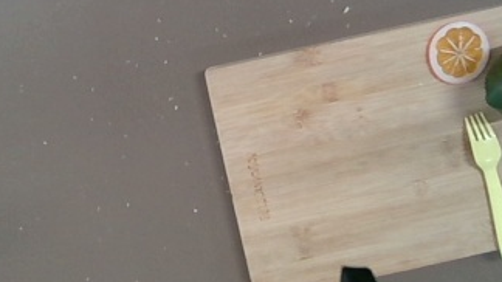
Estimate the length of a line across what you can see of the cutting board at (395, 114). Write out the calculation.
Real span ≈ 23.5 cm
Endpoints: (378, 33), (427, 263)
Span in the image = √((427 - 378)² + (263 - 33)²) = 235 px
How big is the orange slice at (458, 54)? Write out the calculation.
Real span ≈ 5.6 cm
Endpoints: (458, 22), (458, 82)
Span in the image = 82 - 22 = 60 px
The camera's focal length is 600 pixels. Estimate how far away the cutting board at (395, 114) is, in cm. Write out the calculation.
Depth = focal length · real span / span in the image = 600 · 23.5 / 235 = 60.0 cm
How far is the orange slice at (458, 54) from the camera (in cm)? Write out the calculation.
Depth = focal length · real span / span in the image = 600 · 5.6 / 60 = 56.0 cm
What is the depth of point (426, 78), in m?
0.557
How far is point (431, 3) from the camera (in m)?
0.560
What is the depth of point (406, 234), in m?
0.583
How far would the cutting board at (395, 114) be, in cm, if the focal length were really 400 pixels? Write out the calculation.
Depth = focal length · real span / span in the image = 400 · 23.5 / 235 = 40.0 cm
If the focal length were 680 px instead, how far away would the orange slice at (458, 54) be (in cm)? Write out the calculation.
Depth = focal length · real span / span in the image = 680 · 5.6 / 60 = 63.5 cm
